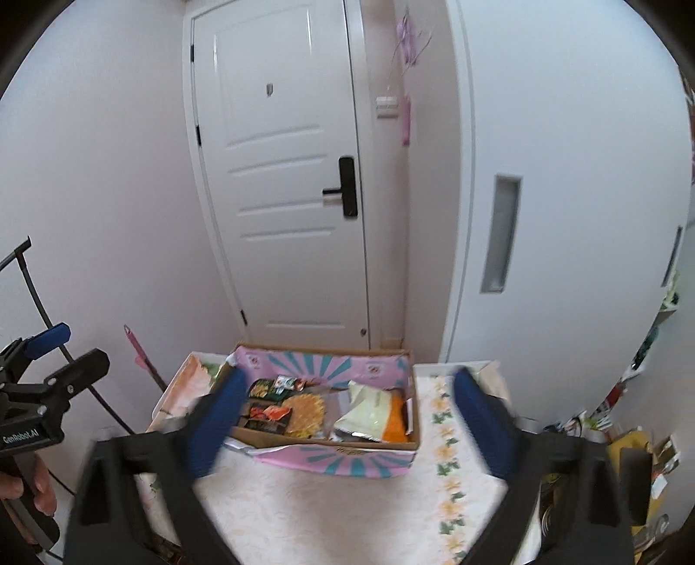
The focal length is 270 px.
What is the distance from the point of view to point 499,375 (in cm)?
39.2

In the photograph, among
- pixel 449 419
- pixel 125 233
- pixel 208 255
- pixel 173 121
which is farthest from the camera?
pixel 208 255

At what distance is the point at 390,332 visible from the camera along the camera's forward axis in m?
1.49

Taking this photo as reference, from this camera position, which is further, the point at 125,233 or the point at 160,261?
the point at 160,261

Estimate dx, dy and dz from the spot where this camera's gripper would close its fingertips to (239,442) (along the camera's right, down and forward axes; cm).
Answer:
(-15.4, 16.7, 18.2)

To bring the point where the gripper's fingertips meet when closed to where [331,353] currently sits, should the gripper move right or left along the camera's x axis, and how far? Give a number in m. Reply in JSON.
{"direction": "left", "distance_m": 0.028}

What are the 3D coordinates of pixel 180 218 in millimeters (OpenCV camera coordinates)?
(-766, -359, 1011)

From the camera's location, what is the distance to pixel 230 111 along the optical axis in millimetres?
897

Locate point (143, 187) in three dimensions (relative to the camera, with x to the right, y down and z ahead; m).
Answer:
(-0.810, -0.431, 0.754)

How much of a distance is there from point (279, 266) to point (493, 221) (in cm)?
112.9

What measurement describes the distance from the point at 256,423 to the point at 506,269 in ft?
1.56

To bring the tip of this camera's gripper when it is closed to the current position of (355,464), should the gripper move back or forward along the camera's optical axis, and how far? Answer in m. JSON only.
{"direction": "forward", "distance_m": 0.191}

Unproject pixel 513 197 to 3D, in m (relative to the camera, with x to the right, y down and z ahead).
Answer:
(0.240, -0.144, 0.315)

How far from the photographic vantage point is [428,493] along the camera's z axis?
0.29 m

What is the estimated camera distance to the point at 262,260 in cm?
130.9

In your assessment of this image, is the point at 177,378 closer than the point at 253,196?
Yes

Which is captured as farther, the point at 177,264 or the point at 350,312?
the point at 350,312

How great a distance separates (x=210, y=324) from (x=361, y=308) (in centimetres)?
81.6

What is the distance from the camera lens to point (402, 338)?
151.1 cm

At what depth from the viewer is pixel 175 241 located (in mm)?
994

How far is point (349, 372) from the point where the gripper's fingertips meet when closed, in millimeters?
326

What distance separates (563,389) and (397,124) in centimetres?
110.9

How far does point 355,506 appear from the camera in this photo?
28.9 centimetres

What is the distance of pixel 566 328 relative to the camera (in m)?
0.44

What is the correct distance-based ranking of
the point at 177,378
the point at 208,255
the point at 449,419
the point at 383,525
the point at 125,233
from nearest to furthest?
1. the point at 383,525
2. the point at 449,419
3. the point at 177,378
4. the point at 125,233
5. the point at 208,255

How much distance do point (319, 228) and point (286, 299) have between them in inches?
17.80

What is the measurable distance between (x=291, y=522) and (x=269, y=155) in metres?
1.22
